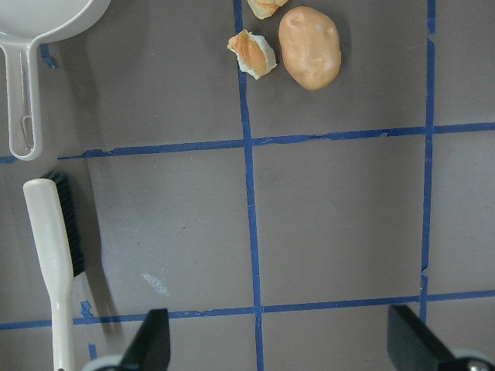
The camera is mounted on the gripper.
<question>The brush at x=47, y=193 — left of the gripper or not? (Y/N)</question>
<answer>Y</answer>
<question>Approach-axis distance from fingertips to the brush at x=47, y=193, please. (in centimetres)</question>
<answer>That'd be 26.6 centimetres.</answer>
